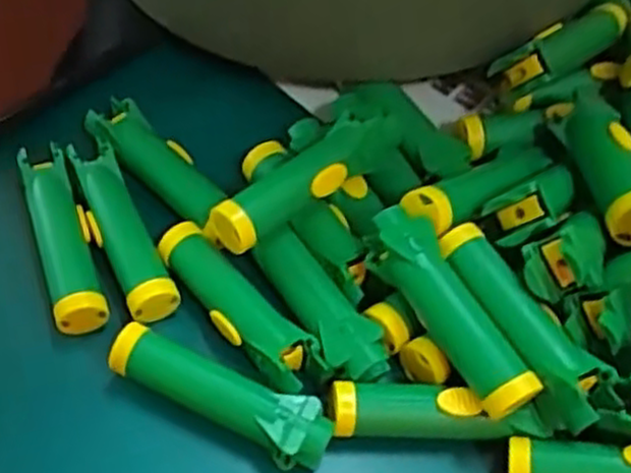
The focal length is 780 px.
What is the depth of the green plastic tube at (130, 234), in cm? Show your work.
Opposite edges: (69, 145), (153, 323)
Physical size ≈ 7.7 cm
Apparent size = √((153 − 69)² + (323 − 145)²) = 197 px
Depth = focal length × physical size / apparent size = 780 × 7.7 / 197 = 30.5 cm
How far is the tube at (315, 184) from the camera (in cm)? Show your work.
Opposite edges: (215, 237), (393, 121)
Physical size ≈ 8.1 cm
Apparent size = √((393 − 215)² + (237 − 121)²) = 212 px
Depth = focal length × physical size / apparent size = 780 × 8.1 / 212 = 29.8 cm
